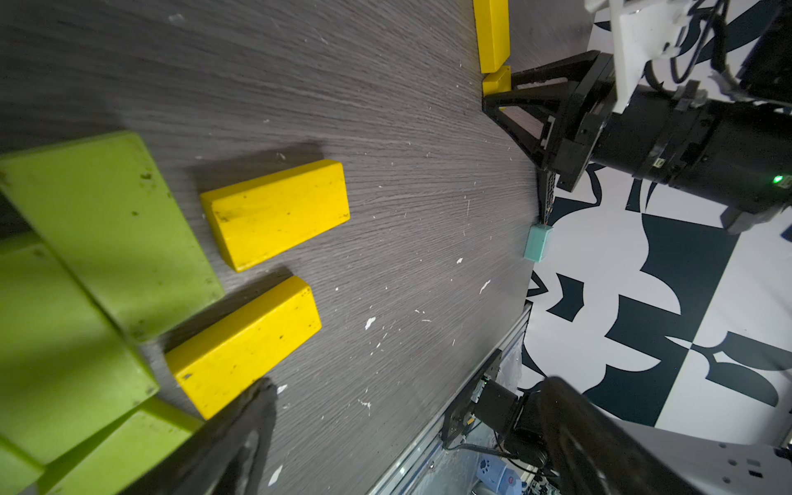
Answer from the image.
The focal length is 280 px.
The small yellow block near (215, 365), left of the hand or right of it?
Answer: left
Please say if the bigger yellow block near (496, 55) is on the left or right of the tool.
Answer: right
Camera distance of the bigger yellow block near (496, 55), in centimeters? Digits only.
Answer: 23.2
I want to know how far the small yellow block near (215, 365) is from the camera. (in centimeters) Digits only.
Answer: 11.6
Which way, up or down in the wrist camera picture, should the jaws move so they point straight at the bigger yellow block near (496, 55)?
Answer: up
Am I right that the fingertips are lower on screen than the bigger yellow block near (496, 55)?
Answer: yes
